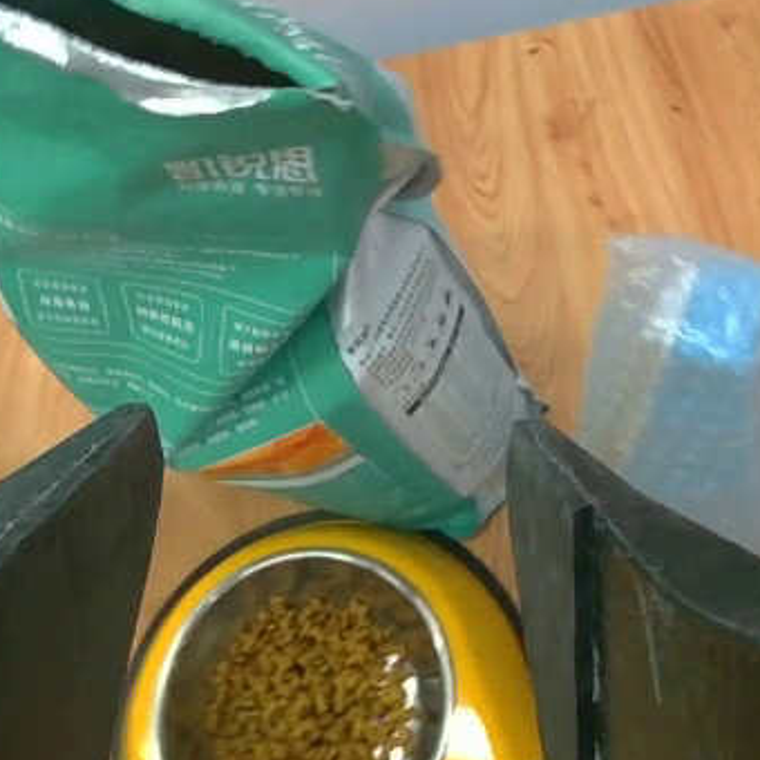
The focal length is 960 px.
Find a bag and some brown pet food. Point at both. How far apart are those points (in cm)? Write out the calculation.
Bag: at (184, 166), depth ≈ 25.7 cm
Brown pet food: at (309, 714), depth ≈ 44.1 cm
Gap in the image plane ≈ 22.4 cm
Depth gap = 44.1 − 25.7 = 18.4 cm
Straight-line distance = √(gap in the image plane² + depth gap²) = √(22.4² + 18.4²) = 29.0 cm
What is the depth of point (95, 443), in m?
0.13
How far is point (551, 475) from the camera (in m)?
0.11
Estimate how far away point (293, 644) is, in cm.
46.4
